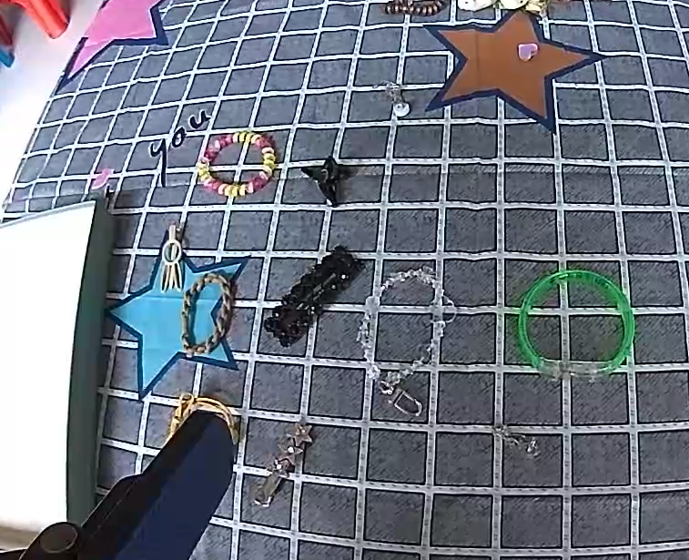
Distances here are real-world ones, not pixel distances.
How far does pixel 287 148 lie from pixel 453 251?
0.17 m

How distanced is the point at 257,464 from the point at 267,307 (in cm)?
11.1

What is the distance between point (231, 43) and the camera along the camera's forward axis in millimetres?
527

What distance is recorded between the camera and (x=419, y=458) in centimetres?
33.5

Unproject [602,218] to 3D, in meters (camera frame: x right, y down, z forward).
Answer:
(0.179, -0.043, 0.361)

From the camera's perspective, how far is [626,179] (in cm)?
36.6

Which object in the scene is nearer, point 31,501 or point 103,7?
point 31,501

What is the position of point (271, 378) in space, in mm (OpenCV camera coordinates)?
(-51, 67, 382)

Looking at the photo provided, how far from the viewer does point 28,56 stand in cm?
165.1

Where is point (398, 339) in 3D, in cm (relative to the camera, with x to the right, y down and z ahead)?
(3.5, 3.9, 36.8)

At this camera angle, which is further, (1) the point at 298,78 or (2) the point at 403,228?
(1) the point at 298,78

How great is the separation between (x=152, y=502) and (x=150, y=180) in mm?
435

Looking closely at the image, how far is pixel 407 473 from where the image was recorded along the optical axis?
33.3 centimetres

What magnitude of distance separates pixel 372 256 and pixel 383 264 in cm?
1.1

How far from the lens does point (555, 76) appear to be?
417mm

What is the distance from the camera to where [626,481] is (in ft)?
0.96

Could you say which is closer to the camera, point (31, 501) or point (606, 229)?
point (606, 229)

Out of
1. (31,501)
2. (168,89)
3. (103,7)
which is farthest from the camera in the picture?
(103,7)

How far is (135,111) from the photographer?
526mm

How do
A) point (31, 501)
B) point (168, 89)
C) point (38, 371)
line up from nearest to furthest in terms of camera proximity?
point (31, 501) < point (38, 371) < point (168, 89)

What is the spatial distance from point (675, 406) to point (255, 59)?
464mm

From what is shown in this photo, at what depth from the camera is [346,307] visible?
0.39 meters

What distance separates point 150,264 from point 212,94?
0.17m
